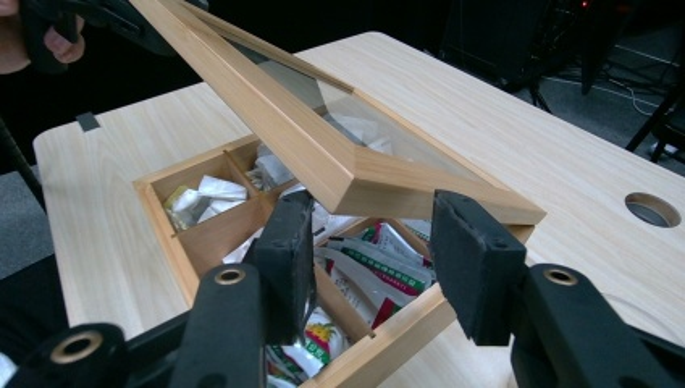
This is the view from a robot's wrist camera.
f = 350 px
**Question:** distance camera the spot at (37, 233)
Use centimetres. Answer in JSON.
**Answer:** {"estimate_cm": 114.5}

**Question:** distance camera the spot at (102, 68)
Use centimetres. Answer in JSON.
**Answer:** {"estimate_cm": 91.8}

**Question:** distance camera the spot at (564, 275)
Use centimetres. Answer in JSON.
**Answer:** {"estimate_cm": 6.5}

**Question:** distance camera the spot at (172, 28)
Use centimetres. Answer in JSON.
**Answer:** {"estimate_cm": 18.4}

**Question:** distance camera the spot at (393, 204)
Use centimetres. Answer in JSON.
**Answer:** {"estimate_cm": 10.6}

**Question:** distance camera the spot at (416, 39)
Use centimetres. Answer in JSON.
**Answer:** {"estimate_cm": 169.0}

